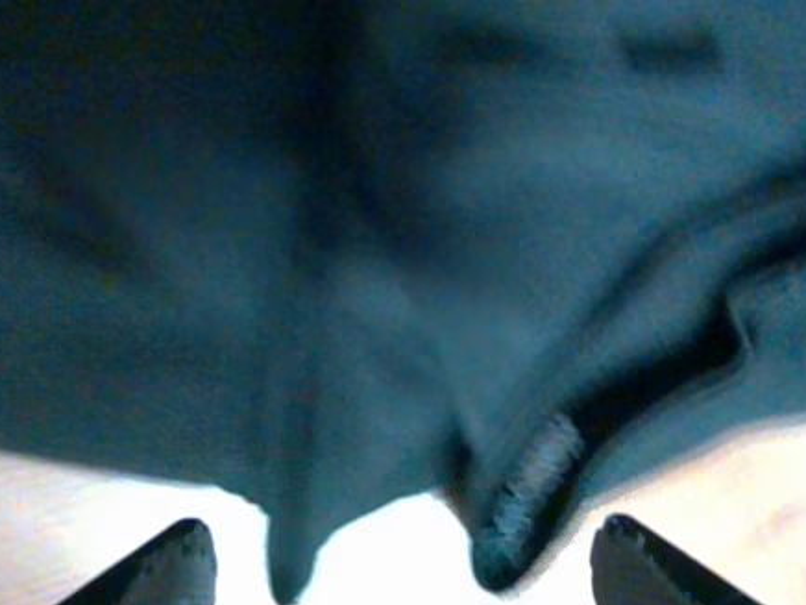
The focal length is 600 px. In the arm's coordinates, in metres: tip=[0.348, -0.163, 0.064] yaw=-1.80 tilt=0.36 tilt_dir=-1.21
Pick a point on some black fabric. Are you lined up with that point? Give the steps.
Black fabric: pixel (361, 230)
Where the gripper would land: (324, 394)
Error right in the image ≈ 0.011 m
Error up in the image ≈ 0.043 m
Image right, in the arm's axes = (cos(yaw), sin(yaw)) = (cos(-1.80), sin(-1.80)) = (-0.227, -0.974)
Image up, in the arm's axes = (-sin(yaw), cos(yaw)) = (0.974, -0.227)
Move = error right · image right + error up · image up = 0.011 · (-0.227, -0.974) + 0.043 · (0.974, -0.227) = (0.039, -0.020) m
Goal = tip + move = (0.348, -0.163) + (0.039, -0.020) = (0.387, -0.183) m
Length of the move = √(0.039² + (-0.020)²) = 0.044 m
Lined up (within 0.02 m)? 0.044 ≥ 0.02, so no
